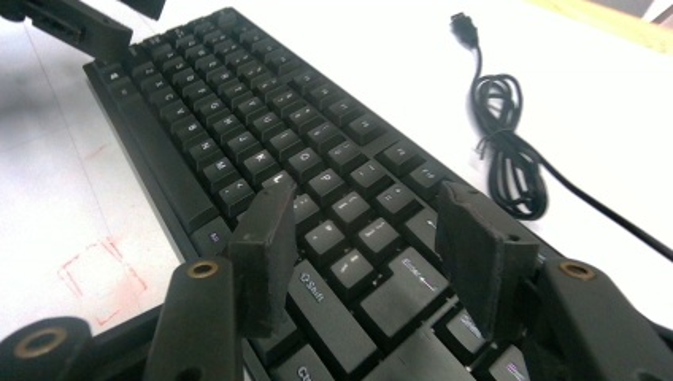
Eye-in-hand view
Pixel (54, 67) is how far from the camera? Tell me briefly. About 281 mm from the camera.
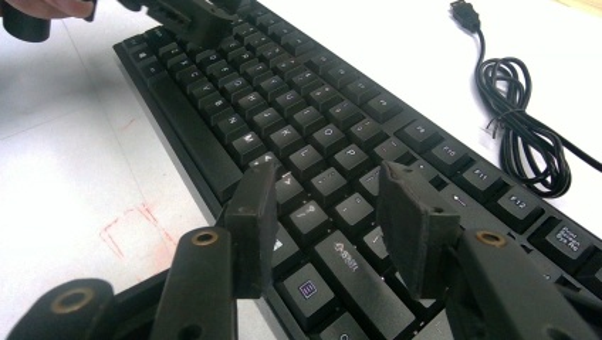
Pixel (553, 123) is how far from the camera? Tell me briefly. About 198 mm from the camera.
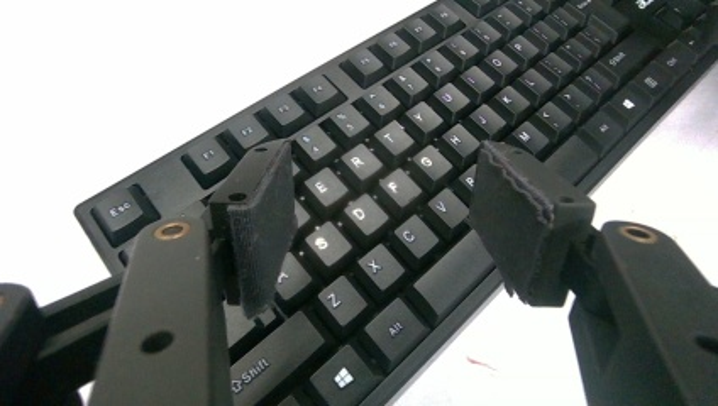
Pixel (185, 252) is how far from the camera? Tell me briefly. About 70 mm from the camera.
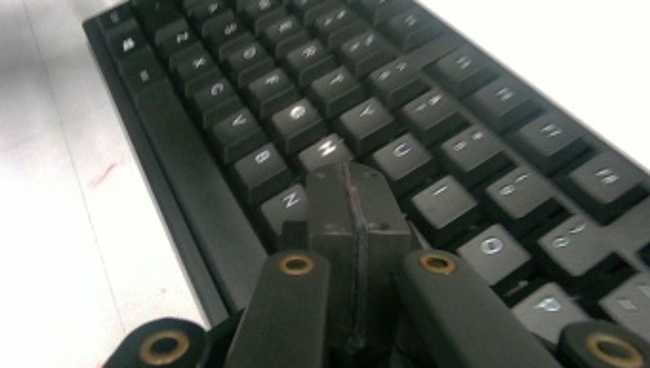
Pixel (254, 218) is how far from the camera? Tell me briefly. About 130 mm from the camera.
